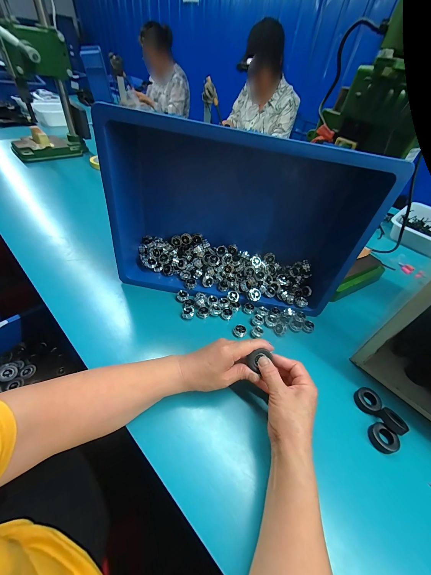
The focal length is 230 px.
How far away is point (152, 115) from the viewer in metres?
0.32

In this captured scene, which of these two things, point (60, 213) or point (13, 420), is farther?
point (60, 213)

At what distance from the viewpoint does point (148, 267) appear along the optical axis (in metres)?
0.50

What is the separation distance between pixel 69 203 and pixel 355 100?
1.18 metres

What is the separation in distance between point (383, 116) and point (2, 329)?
977 millimetres

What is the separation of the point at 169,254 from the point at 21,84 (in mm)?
1134

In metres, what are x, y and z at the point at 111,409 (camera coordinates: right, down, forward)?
(-0.130, 0.153, 0.286)

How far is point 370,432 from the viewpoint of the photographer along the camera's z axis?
0.35 meters

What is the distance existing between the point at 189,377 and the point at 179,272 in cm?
25.8

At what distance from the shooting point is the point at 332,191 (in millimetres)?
459

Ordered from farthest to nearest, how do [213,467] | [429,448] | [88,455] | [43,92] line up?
[43,92] > [88,455] > [429,448] > [213,467]

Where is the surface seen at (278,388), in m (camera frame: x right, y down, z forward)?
(0.084, 0.133, 0.301)

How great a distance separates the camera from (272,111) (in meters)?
1.50

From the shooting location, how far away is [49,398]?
0.27 meters

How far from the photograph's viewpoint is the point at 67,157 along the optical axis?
996 mm

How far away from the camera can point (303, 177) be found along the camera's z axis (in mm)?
457

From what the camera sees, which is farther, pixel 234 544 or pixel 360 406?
pixel 360 406

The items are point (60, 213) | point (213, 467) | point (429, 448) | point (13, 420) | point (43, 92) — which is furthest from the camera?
point (43, 92)

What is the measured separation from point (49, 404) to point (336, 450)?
1.334 ft

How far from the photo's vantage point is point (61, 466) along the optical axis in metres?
0.45

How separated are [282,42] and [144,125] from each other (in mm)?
1546

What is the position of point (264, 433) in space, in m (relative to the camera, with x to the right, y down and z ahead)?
(0.071, 0.213, 0.332)

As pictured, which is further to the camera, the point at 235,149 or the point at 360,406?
the point at 235,149
